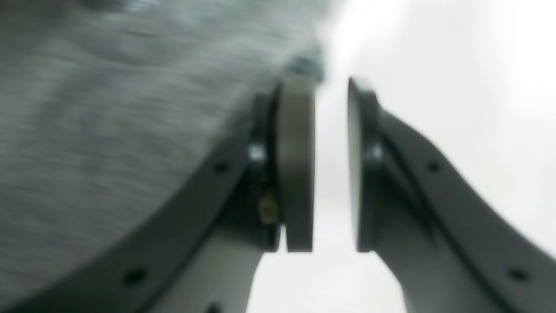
What's the straight distance from the surface at (399, 96) over to the surface at (515, 171)? Answer in a sentence.
Measured point to point, the surface at (399, 96) and the surface at (515, 171) are 7.8 centimetres apart.
What's the straight distance from the surface at (358, 68) over to the surface at (232, 193)? Answer in a sentence.
Measured point to point, the surface at (358, 68) and the surface at (232, 193) are 18.6 centimetres apart.
What's the straight distance from the surface at (417, 260) over to the surface at (411, 26)? Answer in a sentence.
Measured point to point, the surface at (417, 260) and the surface at (411, 26) are 20.5 centimetres apart.
Can you tell how far the surface at (358, 68) is from the camera? Answer in a sentence.
The surface at (358, 68) appears at a camera distance of 24.7 centimetres.
Which of the surface at (232, 193) or the surface at (526, 157) is the shorter distance from the camera? Answer in a sentence.
The surface at (232, 193) and the surface at (526, 157) differ in depth, and the closer of them is the surface at (232, 193).
Estimate the camera's range to the surface at (417, 260). Answer in a sentence.
The range from the camera to the surface at (417, 260) is 7.6 centimetres.
